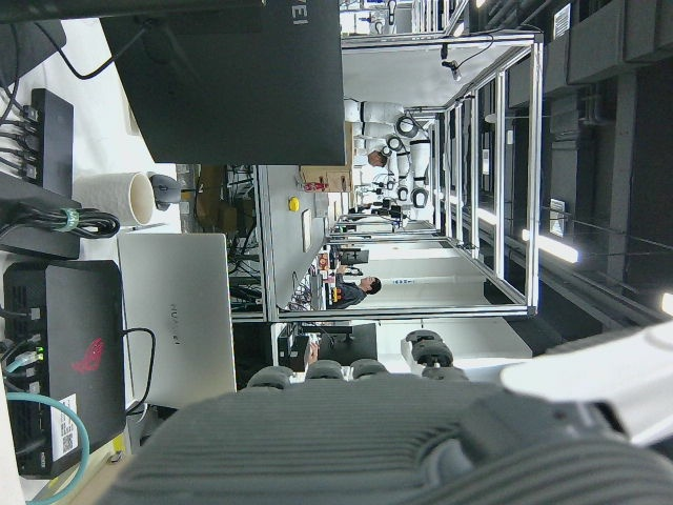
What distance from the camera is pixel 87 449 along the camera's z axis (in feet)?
1.986

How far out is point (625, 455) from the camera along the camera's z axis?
6.9 cm

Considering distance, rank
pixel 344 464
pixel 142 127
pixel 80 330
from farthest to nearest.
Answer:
pixel 142 127 > pixel 80 330 > pixel 344 464

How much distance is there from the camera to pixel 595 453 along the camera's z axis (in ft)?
0.224

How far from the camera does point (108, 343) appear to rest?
29.05 inches

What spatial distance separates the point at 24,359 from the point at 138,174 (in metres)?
0.290

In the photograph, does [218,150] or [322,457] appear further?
[218,150]

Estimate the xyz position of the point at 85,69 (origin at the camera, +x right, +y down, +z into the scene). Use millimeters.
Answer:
(-376, -277, 724)

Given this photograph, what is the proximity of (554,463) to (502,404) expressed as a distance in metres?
0.016

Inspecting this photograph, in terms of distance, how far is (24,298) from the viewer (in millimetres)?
604

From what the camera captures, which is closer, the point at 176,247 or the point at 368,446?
the point at 368,446

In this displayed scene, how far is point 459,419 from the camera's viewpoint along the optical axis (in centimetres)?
8.6

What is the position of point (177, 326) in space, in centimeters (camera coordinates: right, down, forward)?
(-28.2, 12.4, 85.6)

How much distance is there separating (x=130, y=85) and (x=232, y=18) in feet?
0.715

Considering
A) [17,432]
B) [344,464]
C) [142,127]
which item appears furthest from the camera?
[142,127]

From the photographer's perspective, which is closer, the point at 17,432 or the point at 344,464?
the point at 344,464

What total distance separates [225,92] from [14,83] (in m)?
0.264

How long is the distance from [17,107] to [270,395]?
691mm

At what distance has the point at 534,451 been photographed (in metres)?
0.070

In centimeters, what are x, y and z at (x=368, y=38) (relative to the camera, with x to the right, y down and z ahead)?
(10.5, -74.7, 167.3)

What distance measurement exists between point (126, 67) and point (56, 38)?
0.306 ft

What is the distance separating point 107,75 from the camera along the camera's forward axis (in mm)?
772

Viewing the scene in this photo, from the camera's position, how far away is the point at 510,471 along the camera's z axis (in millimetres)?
68
